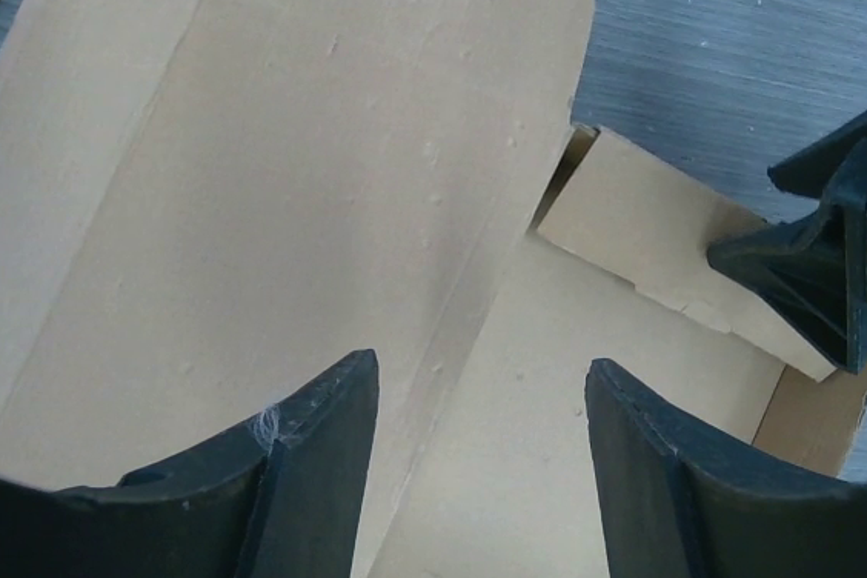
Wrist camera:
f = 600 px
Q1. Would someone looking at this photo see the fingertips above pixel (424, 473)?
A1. Yes.

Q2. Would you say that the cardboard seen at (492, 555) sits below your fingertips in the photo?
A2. Yes.

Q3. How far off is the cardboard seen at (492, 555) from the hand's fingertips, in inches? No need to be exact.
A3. 8in.

